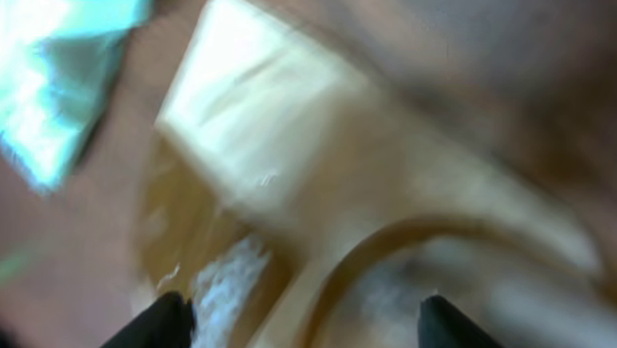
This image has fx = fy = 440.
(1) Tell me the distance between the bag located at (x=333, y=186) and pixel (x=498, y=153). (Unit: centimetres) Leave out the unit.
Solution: 4.3
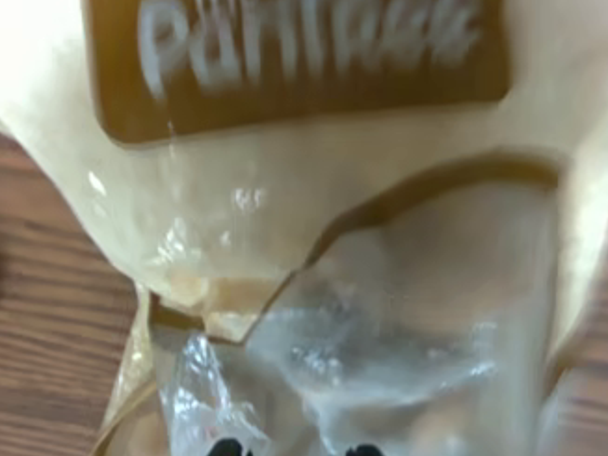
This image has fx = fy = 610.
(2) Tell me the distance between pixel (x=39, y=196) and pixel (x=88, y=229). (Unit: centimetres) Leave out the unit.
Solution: 1.6
